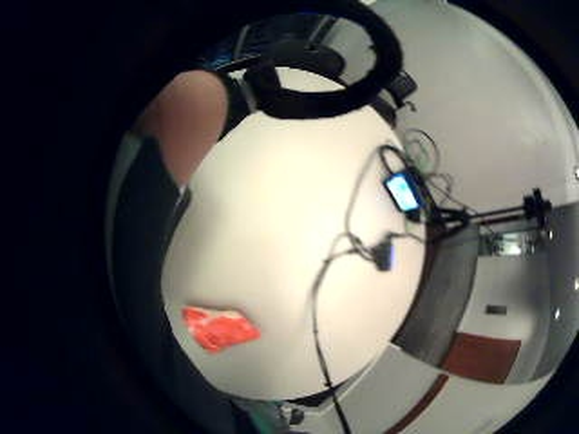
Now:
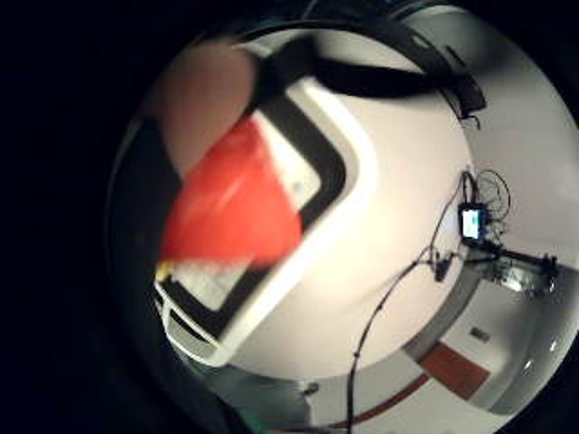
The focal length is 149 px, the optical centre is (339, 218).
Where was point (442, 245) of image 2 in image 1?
[369, 228]
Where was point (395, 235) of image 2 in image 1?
[272, 219]
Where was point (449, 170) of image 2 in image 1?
[358, 145]
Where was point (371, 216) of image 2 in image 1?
[238, 203]
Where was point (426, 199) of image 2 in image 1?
[316, 177]
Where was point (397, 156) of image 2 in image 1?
[266, 146]
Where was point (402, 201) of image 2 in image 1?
[276, 184]
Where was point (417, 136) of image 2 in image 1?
[297, 124]
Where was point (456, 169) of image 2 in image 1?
[372, 143]
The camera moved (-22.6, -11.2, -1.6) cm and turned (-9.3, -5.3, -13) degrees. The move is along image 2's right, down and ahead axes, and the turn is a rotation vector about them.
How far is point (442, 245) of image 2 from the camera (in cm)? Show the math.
Same point in image 1: (369, 228)
Lens distortion: too large to triangulate
Depth by eye ≈ 42.4 cm
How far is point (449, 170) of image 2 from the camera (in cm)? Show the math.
Same point in image 1: (358, 145)
Lens distortion: too large to triangulate
Depth by eye ≈ 40.5 cm
